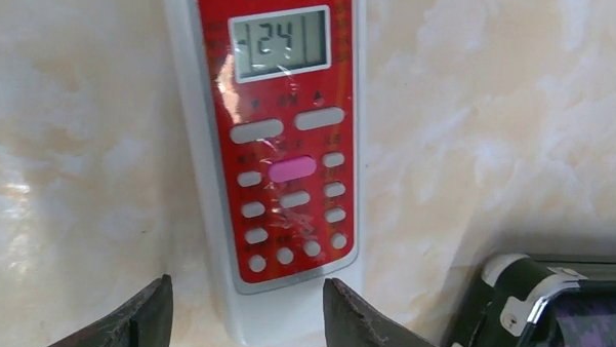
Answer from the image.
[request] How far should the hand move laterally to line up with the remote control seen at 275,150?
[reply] 0.8 cm right
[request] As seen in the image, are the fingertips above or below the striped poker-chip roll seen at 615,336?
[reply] Above
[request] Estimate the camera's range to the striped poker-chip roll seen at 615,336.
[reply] 18.9 cm
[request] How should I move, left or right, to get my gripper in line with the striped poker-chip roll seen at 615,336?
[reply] Right
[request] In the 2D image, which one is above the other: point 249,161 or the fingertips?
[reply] Point 249,161
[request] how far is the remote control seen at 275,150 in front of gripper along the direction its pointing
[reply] 1.8 cm
